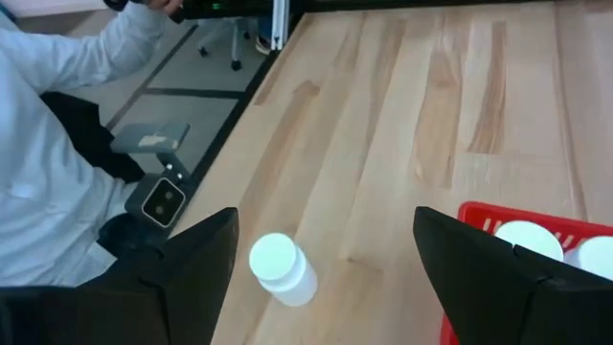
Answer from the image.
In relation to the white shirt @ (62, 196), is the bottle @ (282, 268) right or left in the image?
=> right
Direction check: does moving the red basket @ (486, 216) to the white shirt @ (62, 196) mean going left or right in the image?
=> left
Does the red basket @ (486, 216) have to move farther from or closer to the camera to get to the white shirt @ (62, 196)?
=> farther
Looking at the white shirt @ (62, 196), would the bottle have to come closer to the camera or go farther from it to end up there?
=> farther
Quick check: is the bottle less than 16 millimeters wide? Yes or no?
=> no
